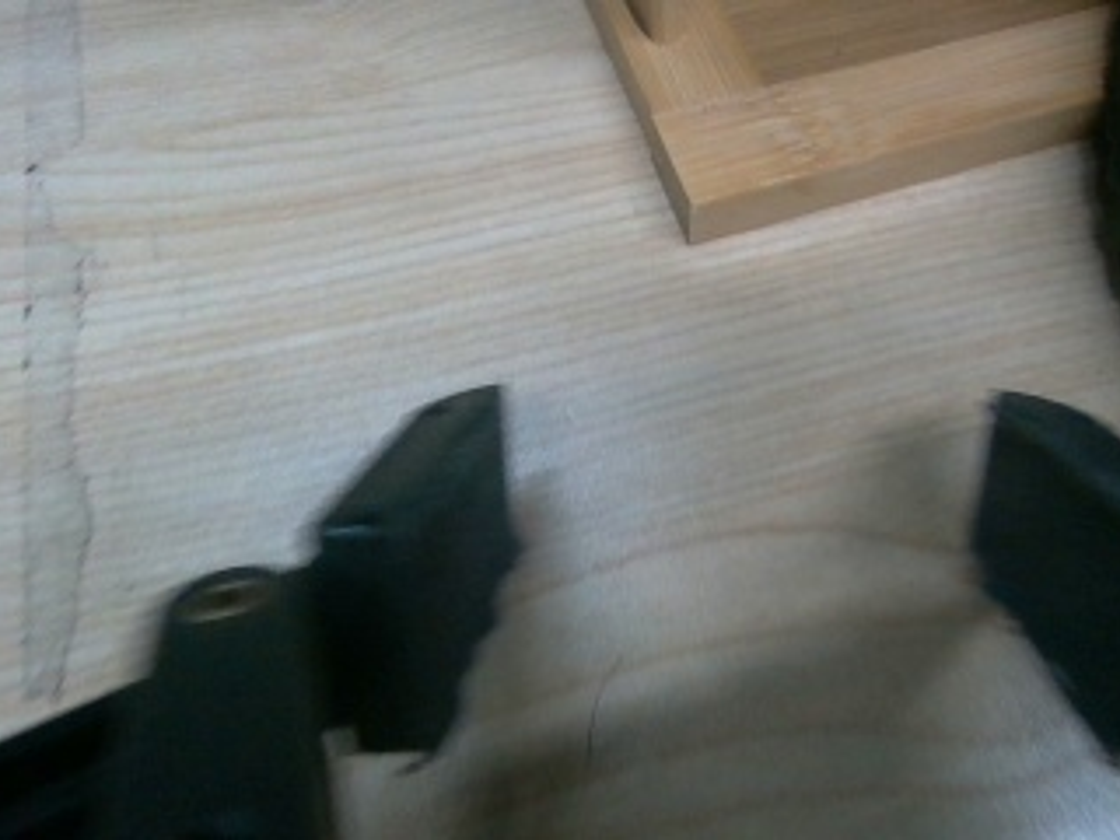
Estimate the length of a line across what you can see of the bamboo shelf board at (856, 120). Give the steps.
Actual span ~ 7.7 cm
Edges: (642, 120), (1086, 120)
Span in pixels = 1086 - 642 = 444 px
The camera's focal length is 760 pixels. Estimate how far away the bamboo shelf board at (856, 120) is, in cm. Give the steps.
Depth = focal length * actual span / span in pixels = 760 * 7.7 / 444 = 13.2 cm
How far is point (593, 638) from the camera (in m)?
0.099
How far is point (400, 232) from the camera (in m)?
0.126
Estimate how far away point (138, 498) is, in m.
0.107
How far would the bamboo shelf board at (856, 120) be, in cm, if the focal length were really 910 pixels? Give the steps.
Depth = focal length * actual span / span in pixels = 910 * 7.7 / 444 = 15.8 cm
